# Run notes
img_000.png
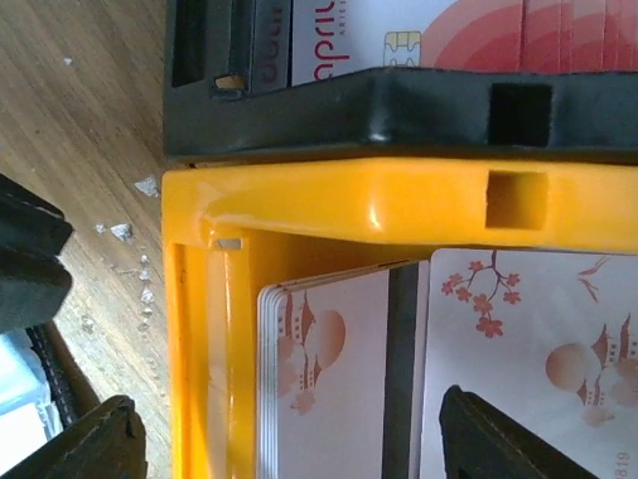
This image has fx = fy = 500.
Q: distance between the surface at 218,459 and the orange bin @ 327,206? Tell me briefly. About 68 millimetres, straight-line.
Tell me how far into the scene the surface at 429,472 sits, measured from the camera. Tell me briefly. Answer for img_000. Estimated at 130 millimetres.
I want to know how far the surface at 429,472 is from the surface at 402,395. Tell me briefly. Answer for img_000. That's roughly 24 millimetres.
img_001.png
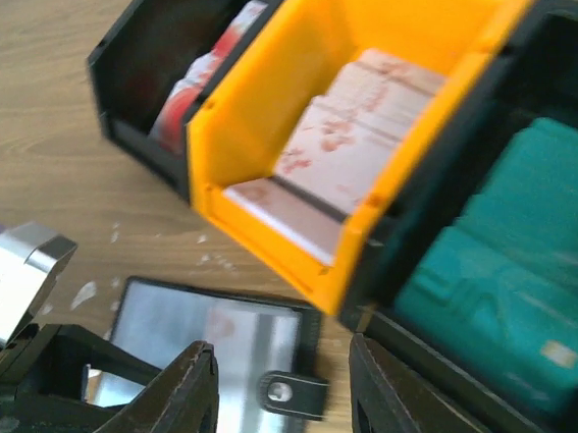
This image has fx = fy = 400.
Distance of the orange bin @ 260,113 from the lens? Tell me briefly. Its depth is about 254 millimetres.
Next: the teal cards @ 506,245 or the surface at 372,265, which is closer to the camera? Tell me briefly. the surface at 372,265
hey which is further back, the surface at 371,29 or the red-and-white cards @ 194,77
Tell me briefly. The red-and-white cards @ 194,77 is the more distant one.
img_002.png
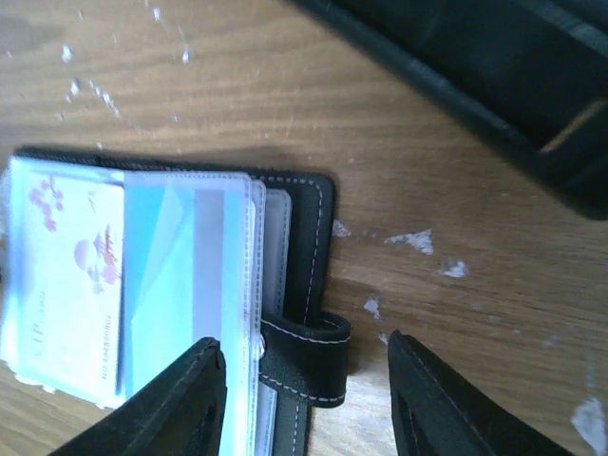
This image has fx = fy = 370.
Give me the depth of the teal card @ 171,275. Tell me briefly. Looks like 121 millimetres.
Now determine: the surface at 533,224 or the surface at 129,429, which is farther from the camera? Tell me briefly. The surface at 533,224 is further.
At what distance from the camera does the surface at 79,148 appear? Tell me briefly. 156 millimetres.
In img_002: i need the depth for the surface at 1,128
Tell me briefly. I'd say 177 millimetres.
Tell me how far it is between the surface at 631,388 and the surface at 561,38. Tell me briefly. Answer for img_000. Straight line: 85 millimetres.
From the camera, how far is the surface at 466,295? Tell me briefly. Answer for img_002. Around 98 millimetres.
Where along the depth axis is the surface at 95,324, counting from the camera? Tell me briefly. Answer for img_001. The depth is 303 millimetres.
